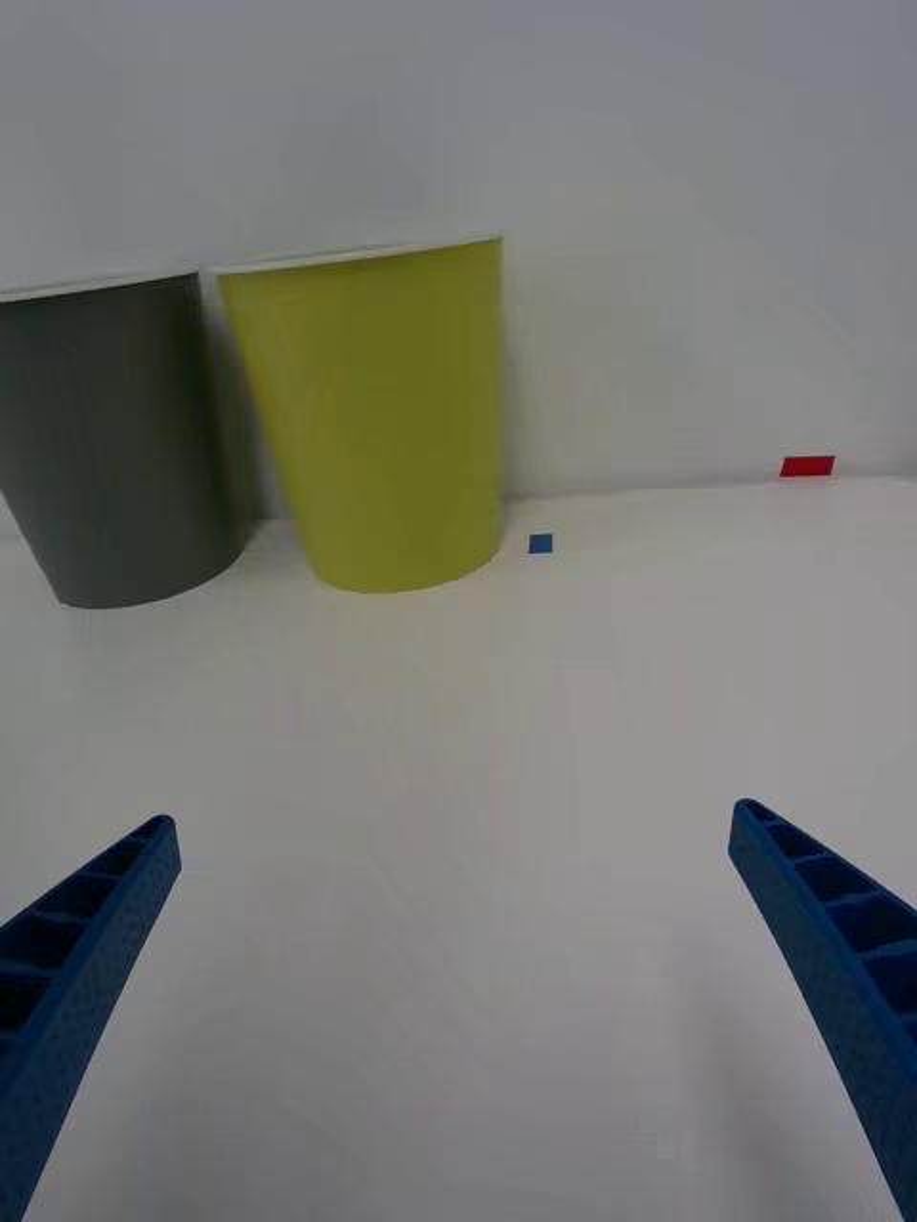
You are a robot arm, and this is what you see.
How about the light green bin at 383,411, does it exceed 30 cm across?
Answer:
no
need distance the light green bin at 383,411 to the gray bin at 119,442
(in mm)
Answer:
191 mm
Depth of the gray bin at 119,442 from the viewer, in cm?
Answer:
51.8 cm
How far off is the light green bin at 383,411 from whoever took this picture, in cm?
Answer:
48.1 cm
